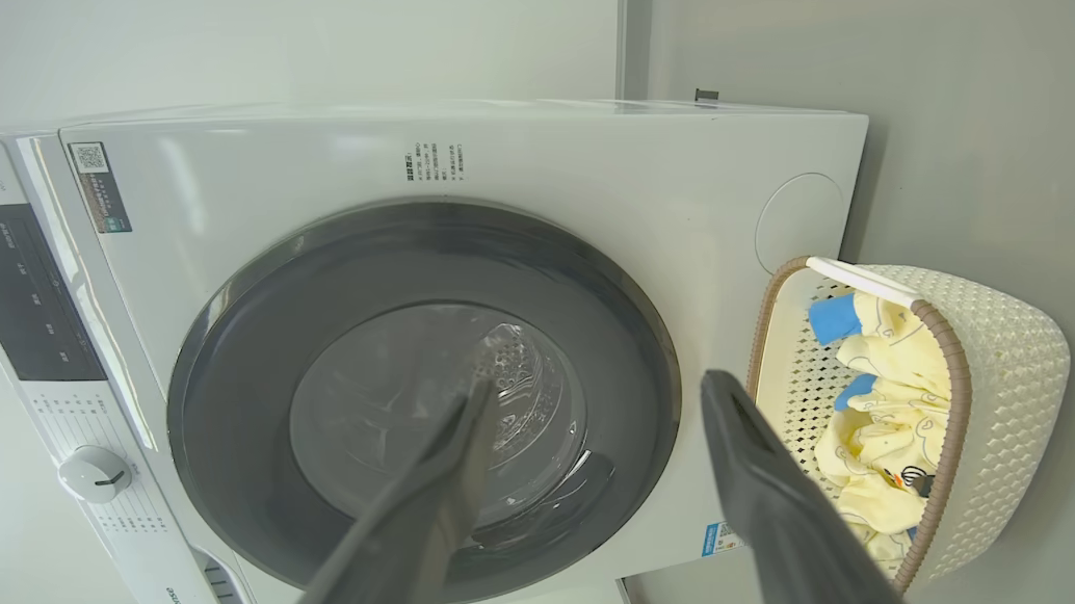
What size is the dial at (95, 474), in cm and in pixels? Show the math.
Physical span ≈ 5.3 cm
Edge pixels: (76, 449), (115, 498)
Span in pixels = √((115 − 76)² + (498 − 449)²) = 63 px
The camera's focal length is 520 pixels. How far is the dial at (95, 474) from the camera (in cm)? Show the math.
Distance from the camera = focal length × physical span ÷ span in pixels = 520 × 5.3 ÷ 63 = 43.7 cm
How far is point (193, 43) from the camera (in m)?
0.795
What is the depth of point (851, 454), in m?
0.507
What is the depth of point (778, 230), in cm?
52.2
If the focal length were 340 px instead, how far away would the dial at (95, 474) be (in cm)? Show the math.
Distance from the camera = focal length × physical span ÷ span in pixels = 340 × 5.3 ÷ 63 = 28.6 cm
